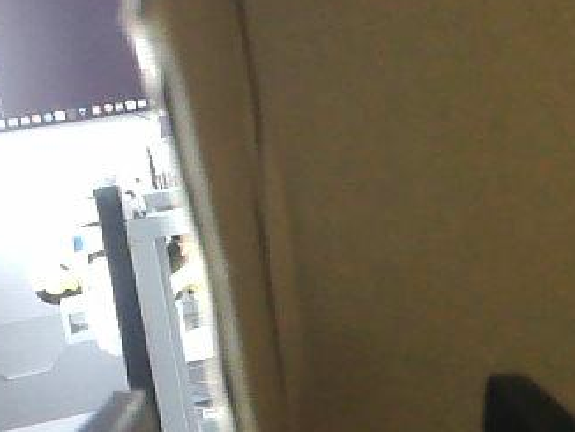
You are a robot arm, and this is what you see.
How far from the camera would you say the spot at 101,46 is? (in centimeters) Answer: Depth: 343.7cm.
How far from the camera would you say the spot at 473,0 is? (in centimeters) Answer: Depth: 14.1cm.
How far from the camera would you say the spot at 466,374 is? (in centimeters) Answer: Depth: 14.6cm.
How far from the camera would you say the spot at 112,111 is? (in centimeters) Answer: Depth: 351.1cm.
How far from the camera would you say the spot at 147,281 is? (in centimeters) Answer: Depth: 186.4cm.
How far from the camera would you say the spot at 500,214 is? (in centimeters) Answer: Depth: 14.4cm.
